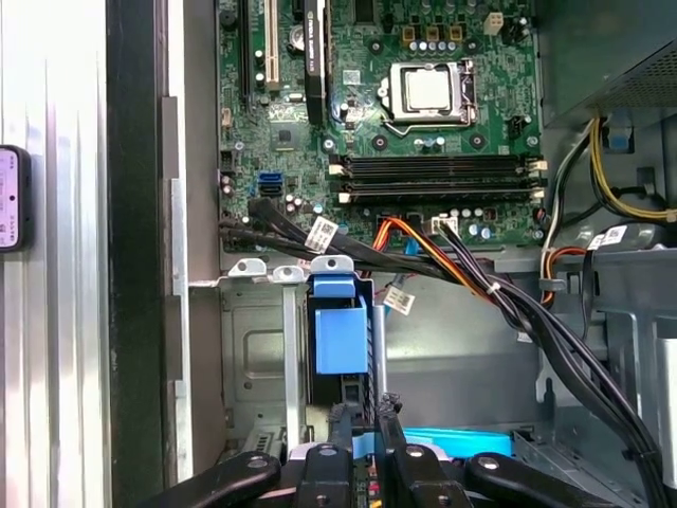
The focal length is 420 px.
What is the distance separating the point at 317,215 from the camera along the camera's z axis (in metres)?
0.310

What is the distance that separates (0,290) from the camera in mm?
317

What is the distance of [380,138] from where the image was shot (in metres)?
0.315

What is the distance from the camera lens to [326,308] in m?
0.172

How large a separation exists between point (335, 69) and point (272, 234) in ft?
0.482

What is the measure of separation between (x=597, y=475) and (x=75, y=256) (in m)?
0.394

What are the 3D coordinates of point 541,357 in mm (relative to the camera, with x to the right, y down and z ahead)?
(132, 64, 271)

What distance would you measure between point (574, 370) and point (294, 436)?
0.478 ft

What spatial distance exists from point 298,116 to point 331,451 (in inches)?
10.09

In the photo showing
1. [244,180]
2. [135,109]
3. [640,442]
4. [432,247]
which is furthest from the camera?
[244,180]

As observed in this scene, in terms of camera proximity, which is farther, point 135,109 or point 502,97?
point 502,97

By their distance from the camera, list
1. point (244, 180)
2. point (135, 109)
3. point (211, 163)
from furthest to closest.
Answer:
point (244, 180) → point (211, 163) → point (135, 109)

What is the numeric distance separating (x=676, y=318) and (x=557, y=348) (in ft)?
0.183

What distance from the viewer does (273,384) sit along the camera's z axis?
318mm

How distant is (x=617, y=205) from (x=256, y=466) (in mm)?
295

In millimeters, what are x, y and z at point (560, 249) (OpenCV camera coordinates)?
(158, -7, 297)

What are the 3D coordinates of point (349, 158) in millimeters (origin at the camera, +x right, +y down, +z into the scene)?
(8, -73, 303)

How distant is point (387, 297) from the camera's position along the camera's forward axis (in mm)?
273

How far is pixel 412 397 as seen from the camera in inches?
12.83

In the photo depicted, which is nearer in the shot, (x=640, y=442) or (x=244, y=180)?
(x=640, y=442)

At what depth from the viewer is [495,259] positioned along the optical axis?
32.5 centimetres

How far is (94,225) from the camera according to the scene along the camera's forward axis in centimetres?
32.1

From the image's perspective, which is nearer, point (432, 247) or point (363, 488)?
point (363, 488)
